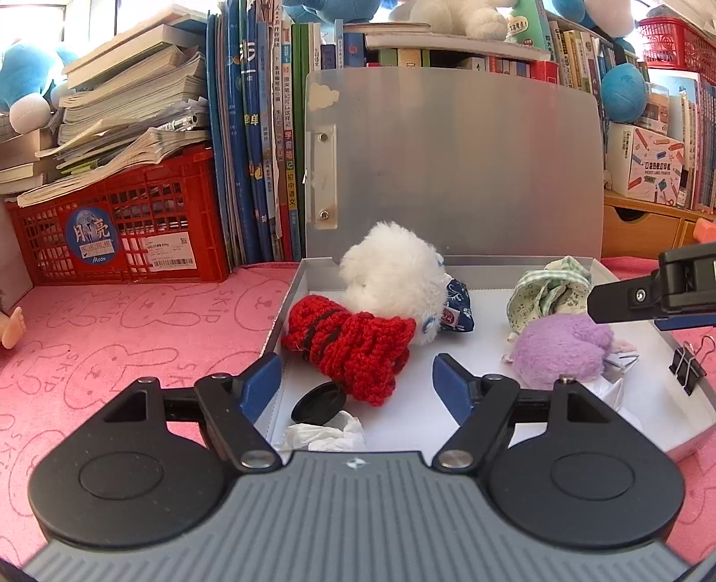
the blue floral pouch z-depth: 238 millimetres.
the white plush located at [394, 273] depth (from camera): 213 millimetres.
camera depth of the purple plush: 171 millimetres.
